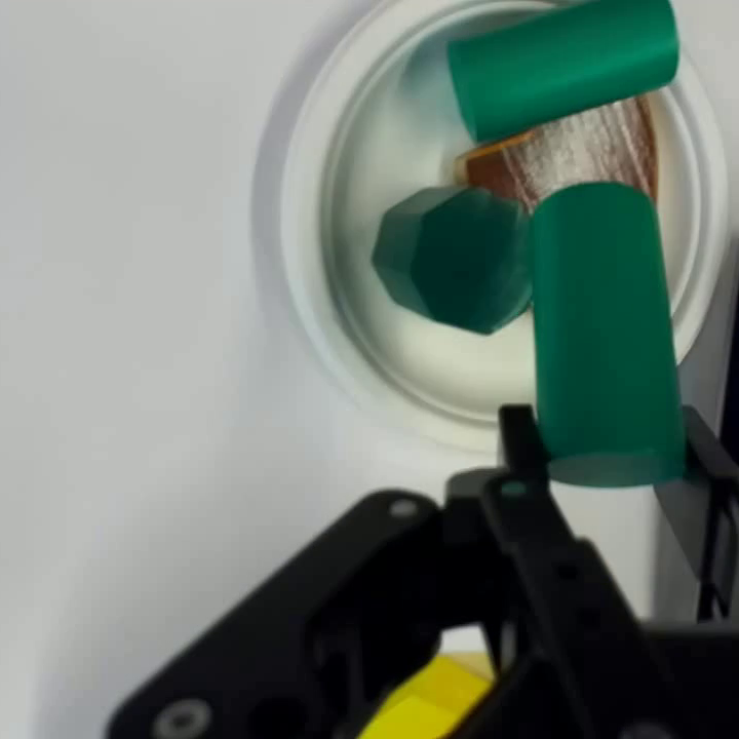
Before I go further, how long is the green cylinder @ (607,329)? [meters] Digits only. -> 0.066
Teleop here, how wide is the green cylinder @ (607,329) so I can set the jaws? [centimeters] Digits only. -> 2.9
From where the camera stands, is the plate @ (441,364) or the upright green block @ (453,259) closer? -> upright green block
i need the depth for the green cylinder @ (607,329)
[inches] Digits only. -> 6.0
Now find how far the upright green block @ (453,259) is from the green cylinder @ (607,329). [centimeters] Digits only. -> 6.0
